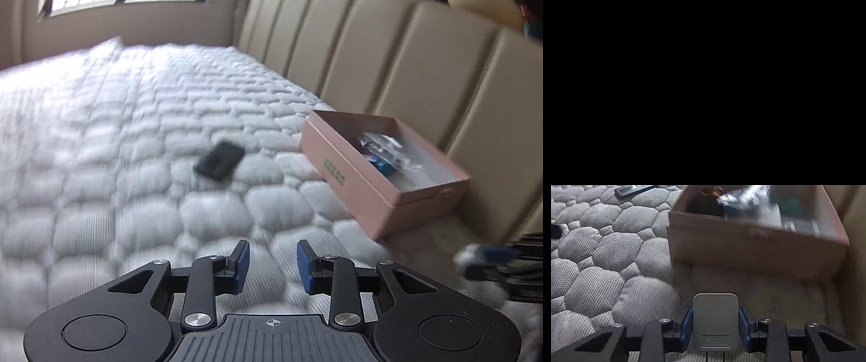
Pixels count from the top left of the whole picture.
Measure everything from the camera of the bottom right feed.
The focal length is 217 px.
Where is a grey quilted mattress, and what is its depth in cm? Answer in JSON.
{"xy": [601, 244], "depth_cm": 27.4}
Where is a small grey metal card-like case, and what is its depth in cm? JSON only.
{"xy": [716, 321], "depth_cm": 11.9}
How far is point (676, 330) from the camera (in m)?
0.09
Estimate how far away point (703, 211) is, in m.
0.28
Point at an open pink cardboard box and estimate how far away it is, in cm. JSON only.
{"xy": [752, 246], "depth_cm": 22.2}
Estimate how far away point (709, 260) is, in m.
0.25
